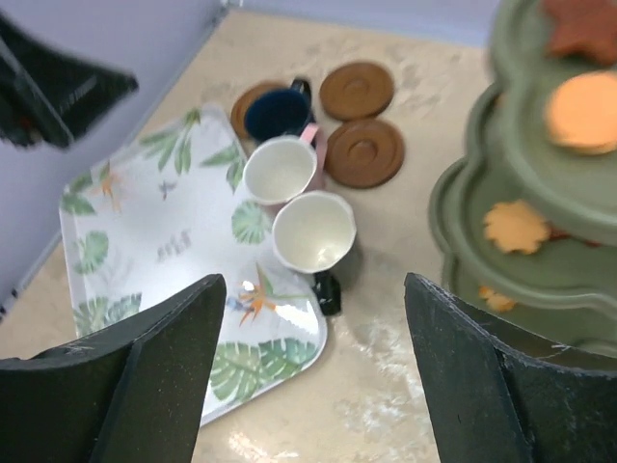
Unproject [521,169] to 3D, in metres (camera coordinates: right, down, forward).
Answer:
(0.103, -0.034, 0.189)

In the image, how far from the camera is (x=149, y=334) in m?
0.087

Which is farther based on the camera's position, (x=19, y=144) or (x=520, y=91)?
(x=19, y=144)

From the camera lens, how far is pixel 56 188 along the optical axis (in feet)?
2.014

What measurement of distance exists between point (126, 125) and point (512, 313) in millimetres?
683

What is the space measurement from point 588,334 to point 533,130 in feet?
0.893

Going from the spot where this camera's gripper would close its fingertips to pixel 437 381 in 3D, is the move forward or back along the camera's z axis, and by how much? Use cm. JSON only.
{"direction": "back", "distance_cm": 3.9}

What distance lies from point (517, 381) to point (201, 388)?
0.311 feet

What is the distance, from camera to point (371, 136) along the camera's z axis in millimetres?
515

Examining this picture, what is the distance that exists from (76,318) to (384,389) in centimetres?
41.4

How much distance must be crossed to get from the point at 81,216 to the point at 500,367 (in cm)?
66.7

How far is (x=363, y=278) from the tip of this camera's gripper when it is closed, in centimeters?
30.7

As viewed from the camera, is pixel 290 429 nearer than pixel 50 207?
Yes

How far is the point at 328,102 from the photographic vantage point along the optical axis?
21.90 inches

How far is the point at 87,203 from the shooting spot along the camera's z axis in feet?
1.988

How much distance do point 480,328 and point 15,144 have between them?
0.297 meters

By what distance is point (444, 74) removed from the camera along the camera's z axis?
1.760ft

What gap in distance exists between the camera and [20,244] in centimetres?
59.8

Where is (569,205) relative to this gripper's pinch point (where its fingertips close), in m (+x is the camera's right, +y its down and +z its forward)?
(0.119, -0.032, 0.024)

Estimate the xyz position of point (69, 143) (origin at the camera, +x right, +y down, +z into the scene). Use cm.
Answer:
(-17.0, -6.5, 26.0)

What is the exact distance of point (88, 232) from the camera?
0.579 metres

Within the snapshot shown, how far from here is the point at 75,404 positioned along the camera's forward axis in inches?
2.32

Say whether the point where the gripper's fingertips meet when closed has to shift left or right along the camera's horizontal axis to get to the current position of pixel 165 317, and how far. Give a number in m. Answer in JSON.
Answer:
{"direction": "left", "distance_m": 0.038}

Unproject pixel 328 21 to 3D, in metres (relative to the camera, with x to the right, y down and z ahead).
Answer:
(0.021, -0.369, 0.644)

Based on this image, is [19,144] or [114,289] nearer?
[19,144]

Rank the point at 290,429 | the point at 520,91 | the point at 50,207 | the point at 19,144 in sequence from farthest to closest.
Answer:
1. the point at 50,207
2. the point at 290,429
3. the point at 19,144
4. the point at 520,91

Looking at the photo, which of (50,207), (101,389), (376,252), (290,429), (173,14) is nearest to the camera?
(101,389)
